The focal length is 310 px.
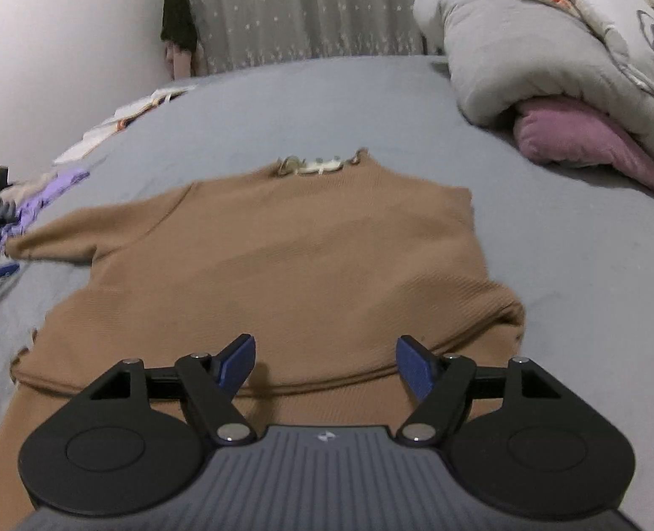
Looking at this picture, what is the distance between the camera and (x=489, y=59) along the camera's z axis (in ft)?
0.984

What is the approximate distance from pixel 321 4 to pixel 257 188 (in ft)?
7.158

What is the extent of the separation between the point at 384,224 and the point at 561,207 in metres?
0.191

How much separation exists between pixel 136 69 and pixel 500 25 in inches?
91.54

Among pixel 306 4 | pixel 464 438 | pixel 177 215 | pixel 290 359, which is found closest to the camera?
pixel 464 438

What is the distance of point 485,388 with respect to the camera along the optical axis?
0.083m

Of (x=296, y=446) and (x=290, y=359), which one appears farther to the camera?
(x=290, y=359)

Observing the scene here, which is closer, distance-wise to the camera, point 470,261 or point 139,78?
point 470,261

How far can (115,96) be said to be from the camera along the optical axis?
5.008ft

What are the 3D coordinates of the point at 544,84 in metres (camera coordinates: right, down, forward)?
(0.255, -0.215, 0.260)

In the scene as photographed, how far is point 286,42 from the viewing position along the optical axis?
1.847m

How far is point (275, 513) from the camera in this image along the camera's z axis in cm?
3.6

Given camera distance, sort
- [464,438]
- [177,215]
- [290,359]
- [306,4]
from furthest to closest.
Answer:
1. [306,4]
2. [177,215]
3. [290,359]
4. [464,438]

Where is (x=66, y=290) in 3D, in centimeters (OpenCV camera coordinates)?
(-26.2, 2.4, 23.7)

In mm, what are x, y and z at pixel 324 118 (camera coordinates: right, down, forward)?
(-4, -234, 464)

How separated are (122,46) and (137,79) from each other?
302 mm

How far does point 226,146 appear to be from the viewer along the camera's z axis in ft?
1.432

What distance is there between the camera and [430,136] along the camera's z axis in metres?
0.376

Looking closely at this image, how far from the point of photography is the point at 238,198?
0.289 meters

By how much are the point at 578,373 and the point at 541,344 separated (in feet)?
0.103

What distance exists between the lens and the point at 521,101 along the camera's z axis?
0.991 ft

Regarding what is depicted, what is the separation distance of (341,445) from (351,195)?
234 millimetres

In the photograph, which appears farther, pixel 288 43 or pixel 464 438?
pixel 288 43
